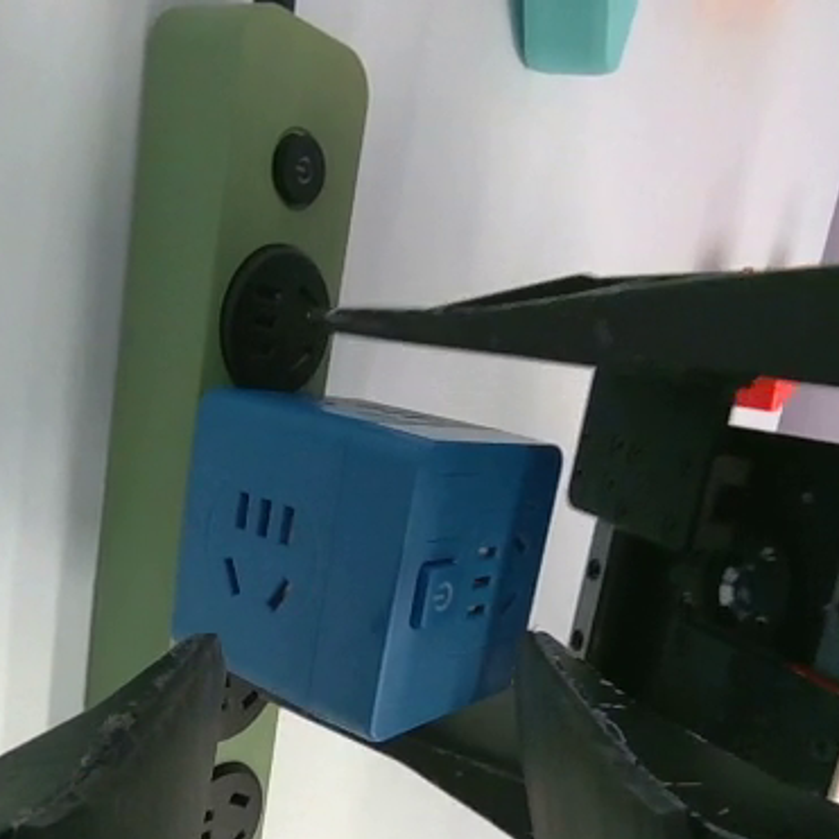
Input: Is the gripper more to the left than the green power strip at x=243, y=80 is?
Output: No
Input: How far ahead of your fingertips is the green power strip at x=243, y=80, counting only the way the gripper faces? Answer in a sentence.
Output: The fingertips would draw even with the green power strip at x=243, y=80 after a forward move of 10.4 centimeters.
